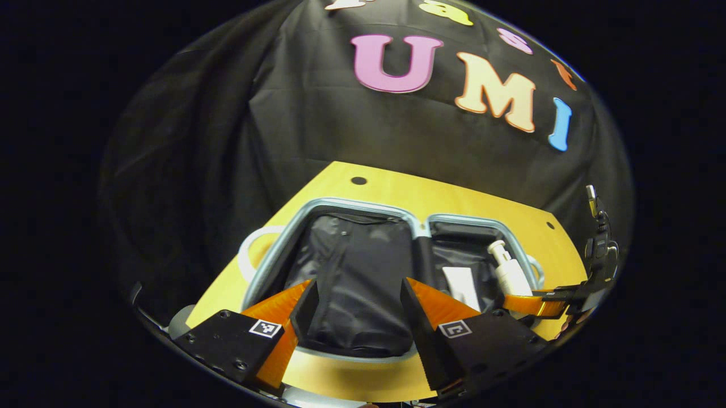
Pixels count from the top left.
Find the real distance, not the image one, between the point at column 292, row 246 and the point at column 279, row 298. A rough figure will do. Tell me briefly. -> roughly 18 cm
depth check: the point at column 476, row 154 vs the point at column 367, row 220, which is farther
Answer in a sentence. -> My answer is the point at column 476, row 154.
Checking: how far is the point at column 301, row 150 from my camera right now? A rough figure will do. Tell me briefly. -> Approximately 69 cm.
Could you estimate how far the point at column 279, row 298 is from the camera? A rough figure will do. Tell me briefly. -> 10 cm, roughly.
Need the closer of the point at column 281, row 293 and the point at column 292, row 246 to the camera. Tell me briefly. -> The point at column 281, row 293, I think.
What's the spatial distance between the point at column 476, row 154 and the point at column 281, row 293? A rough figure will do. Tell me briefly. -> Looks like 71 cm.
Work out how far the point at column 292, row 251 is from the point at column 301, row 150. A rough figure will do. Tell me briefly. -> Roughly 57 cm in a straight line.
